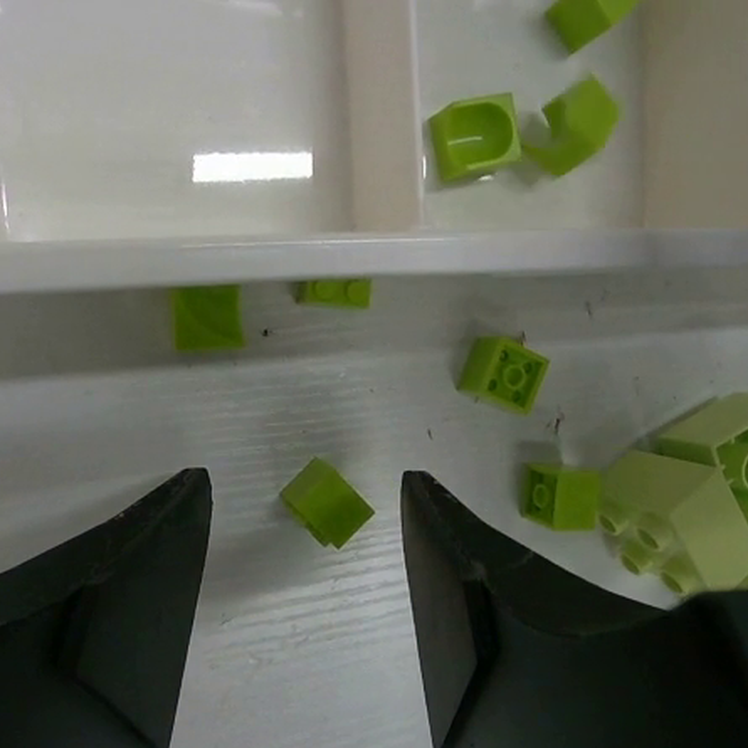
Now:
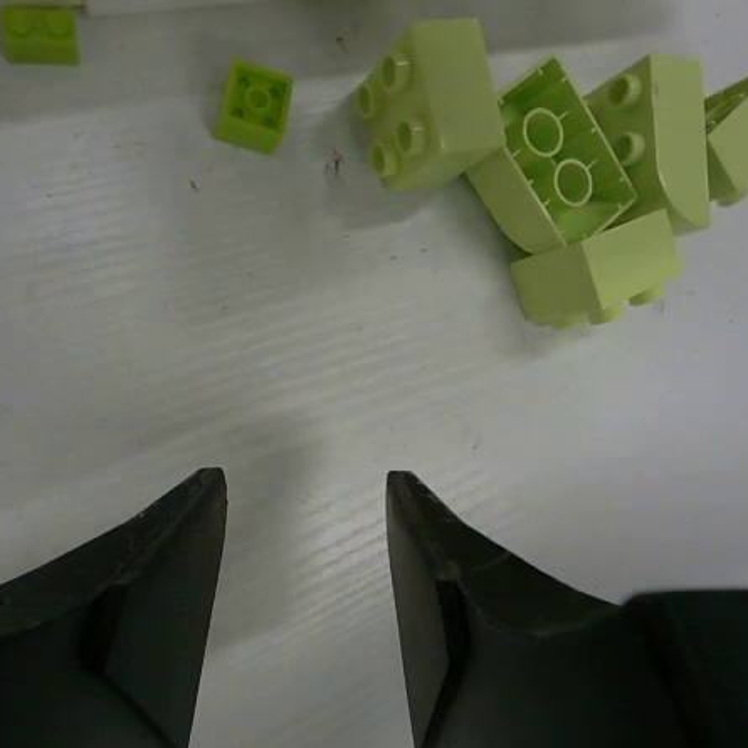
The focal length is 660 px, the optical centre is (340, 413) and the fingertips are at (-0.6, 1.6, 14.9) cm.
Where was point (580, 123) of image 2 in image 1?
out of view
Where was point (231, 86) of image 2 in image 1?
[492, 360]
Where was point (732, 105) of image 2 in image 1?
out of view
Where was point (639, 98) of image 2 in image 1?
out of view
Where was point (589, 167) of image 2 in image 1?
out of view
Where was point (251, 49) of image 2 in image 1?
[509, 310]
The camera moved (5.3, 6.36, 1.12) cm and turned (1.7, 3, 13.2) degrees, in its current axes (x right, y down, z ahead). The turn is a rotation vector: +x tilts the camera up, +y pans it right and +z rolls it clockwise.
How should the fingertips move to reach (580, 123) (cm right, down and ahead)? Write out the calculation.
In image 1: out of view, so can't triangulate
Depth by eye ≈ 18.1 cm
Right of the camera = (x − centre x) × depth ÷ focal length = (580 − 340) × 18.1 ÷ 660 = 6.6 cm
Down from the camera = (y − centre y) × depth ÷ focal length = (123 − 413) × 18.1 ÷ 660 = -8.0 cm
From the fingertips = (right, down, depth) − fingertips = (6.6, -8.0, 18.1) − (-0.6, 1.6, 14.9) = (7.2, -9.6, 3.2) cm
Between the fingers? no
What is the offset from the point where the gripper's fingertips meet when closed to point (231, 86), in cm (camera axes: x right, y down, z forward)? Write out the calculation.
In image 1: (492, 360)
Lens distortion: small
Without the rotation = (492, 360) rotated by (-1.7, -3, -13.2) degrees = (442, 351)
Parallax in y = 351 − 86 = 265 px
Pixels from centre = 351 − 413 = -62 px
Depth = (focal length × move down − pixels from centre × move ahead) ÷ parallax = (660 × 6.36 − (-62) × 1.12) ÷ 265 = (4197.6 − (-69.44)) ÷ 265 = 4267.04 ÷ 265 = 16.1 cm
Right of the camera = (x − centre x) × depth ÷ focal length = (231 − 340) × 16.1 ÷ 660 = -2.7 cm
Down from the camera = (y − centre y) × depth ÷ focal length = (86 − 413) × 16.1 ÷ 660 = -8.0 cm
From the fingertips = (right, down, depth) − fingertips = (-2.7, -8.0, 16.1) − (-0.6, 1.6, 14.9) = (-2.1, -9.6, 1.2) cm
Between the fingers? no
